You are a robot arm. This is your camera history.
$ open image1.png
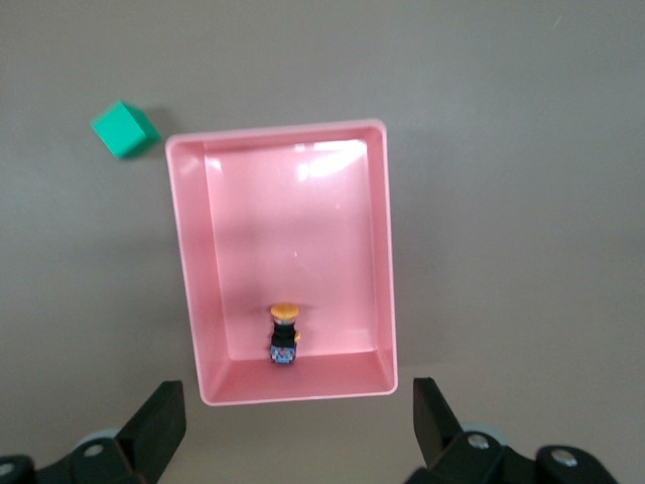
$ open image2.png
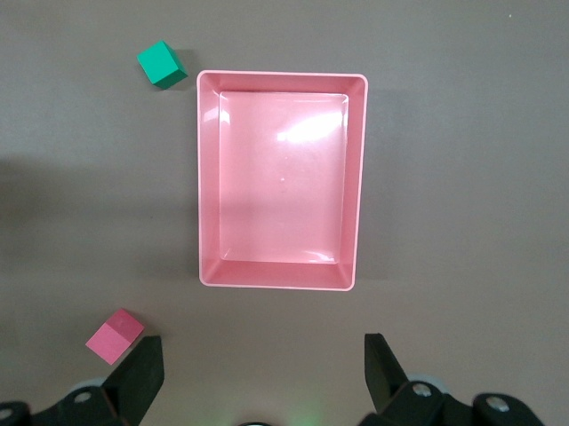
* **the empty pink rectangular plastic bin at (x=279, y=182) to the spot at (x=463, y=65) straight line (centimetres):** 36.0
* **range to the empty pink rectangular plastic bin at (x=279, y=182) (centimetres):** 60.3
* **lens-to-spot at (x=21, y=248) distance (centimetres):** 63.4
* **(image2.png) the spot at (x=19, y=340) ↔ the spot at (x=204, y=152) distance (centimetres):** 54.7
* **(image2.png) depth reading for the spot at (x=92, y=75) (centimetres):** 57.7
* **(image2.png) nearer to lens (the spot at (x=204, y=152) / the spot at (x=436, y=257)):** spot at (x=204, y=152)
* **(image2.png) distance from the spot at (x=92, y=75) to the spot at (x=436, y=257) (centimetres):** 67.9
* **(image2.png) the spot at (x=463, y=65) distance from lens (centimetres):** 56.1
